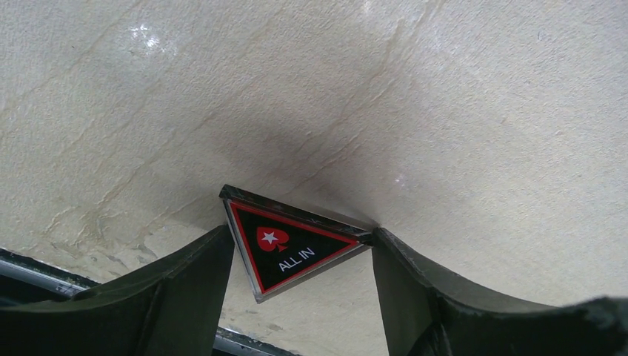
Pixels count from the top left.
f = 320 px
What distance is the black-red triangular token @ (x=294, y=251) from the camera at?
A. 230 millimetres
B. 359 millimetres
C. 147 millimetres
C
closest to cam between the surface at (x=484, y=47) and the surface at (x=566, y=156)?
A. the surface at (x=484, y=47)
B. the surface at (x=566, y=156)
A
The surface at (x=502, y=85) is it farther from camera than the surface at (x=174, y=239)?
A. No
B. Yes
A
Let me know the depth of the surface at (x=492, y=69).
A. 112 millimetres
B. 169 millimetres
C. 256 millimetres
D. 388 millimetres
A
what depth is the surface at (x=474, y=24) at
A. 184 millimetres
B. 581 millimetres
C. 327 millimetres
D. 104 millimetres
D
Depth estimate for the surface at (x=211, y=48), please.
A. 58 millimetres
B. 107 millimetres
B
